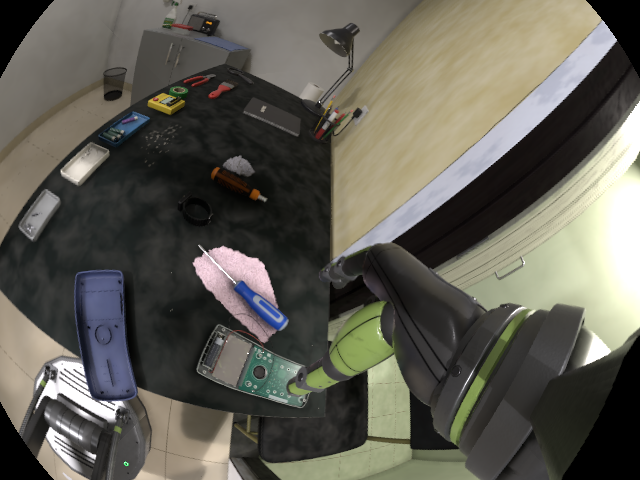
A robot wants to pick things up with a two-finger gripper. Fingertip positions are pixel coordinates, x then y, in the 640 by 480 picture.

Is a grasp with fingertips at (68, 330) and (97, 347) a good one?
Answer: Yes

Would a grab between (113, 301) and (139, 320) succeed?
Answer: No

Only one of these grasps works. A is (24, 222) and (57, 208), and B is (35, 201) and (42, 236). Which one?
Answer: B

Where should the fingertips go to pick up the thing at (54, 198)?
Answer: [[32, 204], [50, 228]]

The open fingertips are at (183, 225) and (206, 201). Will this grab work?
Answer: Yes

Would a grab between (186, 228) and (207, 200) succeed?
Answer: Yes

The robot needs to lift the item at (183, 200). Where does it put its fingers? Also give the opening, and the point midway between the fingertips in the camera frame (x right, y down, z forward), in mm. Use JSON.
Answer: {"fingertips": [[175, 201], [213, 228]], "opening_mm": 88, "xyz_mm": [-220, -44, 329]}

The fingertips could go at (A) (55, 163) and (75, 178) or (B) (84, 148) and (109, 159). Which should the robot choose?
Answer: B

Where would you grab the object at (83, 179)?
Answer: [[55, 177], [76, 171]]

